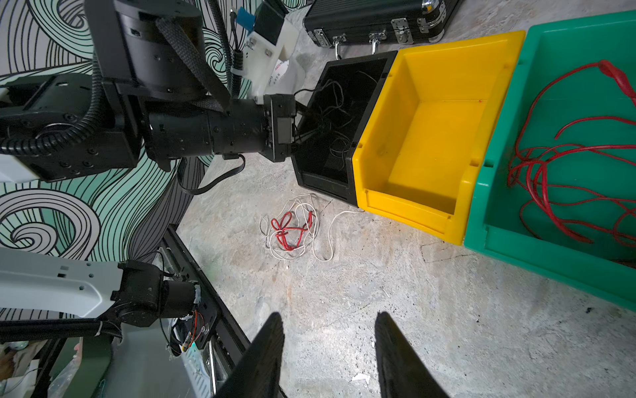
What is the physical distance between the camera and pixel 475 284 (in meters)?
0.217

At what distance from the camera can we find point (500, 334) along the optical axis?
195 millimetres

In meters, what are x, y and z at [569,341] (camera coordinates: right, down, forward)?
(0.188, 0.106, 0.172)

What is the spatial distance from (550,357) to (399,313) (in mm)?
119

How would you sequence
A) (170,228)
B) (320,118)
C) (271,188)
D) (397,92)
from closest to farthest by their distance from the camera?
(397,92)
(320,118)
(271,188)
(170,228)

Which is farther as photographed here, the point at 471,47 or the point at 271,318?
the point at 471,47

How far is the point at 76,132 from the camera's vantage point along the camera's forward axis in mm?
168

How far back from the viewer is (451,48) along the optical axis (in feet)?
0.749

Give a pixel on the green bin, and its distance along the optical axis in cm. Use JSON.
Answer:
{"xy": [551, 262], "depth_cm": 16.4}

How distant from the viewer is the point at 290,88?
0.505 metres

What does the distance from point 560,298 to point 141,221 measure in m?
0.838

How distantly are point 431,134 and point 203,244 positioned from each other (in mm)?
521

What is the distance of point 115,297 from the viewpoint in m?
0.331

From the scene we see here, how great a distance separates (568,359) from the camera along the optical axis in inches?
6.68

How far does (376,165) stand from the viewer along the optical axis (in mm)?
273

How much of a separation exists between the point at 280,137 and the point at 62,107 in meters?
0.164

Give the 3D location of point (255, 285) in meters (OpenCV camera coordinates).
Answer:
(-0.124, 0.145, 0.386)
